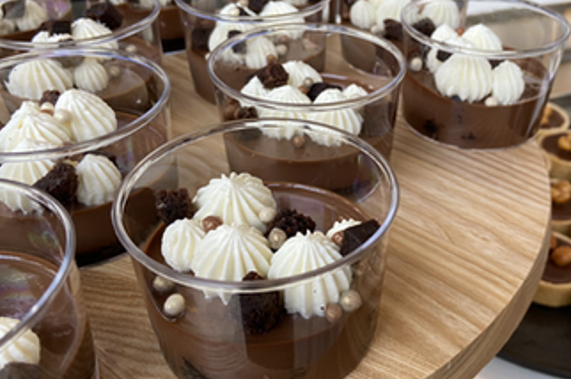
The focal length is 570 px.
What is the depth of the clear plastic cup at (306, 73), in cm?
25.8
